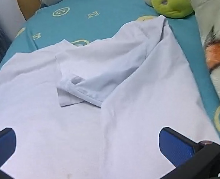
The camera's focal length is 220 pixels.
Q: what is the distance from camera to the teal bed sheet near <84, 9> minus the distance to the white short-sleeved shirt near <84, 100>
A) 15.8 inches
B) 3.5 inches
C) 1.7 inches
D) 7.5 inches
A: A)
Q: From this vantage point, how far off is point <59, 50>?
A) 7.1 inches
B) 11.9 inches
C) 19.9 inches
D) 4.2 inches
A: C)
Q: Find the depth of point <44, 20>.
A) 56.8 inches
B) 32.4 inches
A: B)
